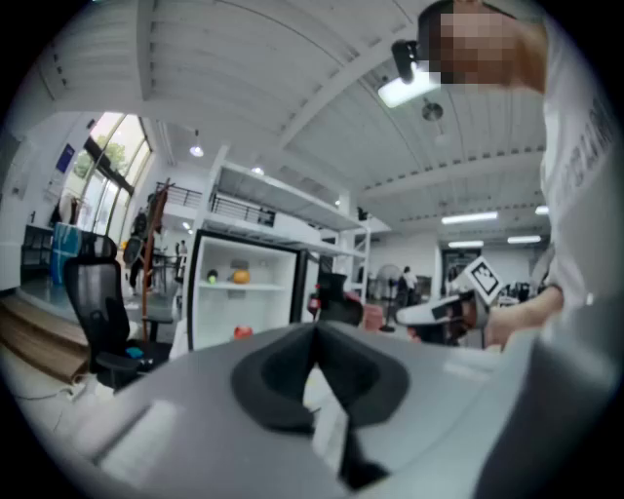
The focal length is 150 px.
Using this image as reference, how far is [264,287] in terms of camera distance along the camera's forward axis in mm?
576

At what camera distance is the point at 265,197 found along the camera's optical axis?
4.832 feet

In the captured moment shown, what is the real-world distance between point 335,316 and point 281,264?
439mm

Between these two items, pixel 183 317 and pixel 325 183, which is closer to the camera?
pixel 183 317

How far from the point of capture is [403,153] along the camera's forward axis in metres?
1.68

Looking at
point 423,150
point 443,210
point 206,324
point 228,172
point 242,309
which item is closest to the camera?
point 206,324

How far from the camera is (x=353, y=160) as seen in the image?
6.721 feet

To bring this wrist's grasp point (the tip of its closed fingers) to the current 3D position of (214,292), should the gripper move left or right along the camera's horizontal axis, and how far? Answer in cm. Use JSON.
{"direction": "left", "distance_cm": 46.3}

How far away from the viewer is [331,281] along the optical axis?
0.86m

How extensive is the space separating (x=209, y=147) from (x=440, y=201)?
5852mm

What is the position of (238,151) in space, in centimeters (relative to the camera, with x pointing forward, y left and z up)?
(295.7, 180.8, 238.8)

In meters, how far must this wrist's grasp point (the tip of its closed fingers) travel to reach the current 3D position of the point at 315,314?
0.73

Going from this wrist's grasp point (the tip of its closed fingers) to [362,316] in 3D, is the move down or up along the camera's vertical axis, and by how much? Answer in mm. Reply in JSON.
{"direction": "down", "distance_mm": 297}

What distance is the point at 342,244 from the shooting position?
7.930ft

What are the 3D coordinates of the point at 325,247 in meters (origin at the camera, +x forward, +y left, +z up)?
(1.555, -0.130, 0.028)

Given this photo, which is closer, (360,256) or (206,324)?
(206,324)

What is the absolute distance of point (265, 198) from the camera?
148.5 cm

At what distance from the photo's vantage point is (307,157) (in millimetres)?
1995

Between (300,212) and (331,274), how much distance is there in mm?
1148

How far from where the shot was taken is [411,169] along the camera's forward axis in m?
1.93

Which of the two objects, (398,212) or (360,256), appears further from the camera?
(398,212)

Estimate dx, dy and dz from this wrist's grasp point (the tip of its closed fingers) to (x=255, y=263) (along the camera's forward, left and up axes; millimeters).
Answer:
(623, 304, -19)

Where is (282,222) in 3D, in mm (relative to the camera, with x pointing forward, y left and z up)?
(5846, 1247, 1101)

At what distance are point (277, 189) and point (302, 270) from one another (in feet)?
3.14

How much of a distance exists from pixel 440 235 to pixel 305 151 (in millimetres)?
5107

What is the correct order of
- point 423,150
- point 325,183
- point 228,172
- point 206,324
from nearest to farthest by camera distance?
1. point 206,324
2. point 228,172
3. point 423,150
4. point 325,183

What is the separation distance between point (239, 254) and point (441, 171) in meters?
2.83
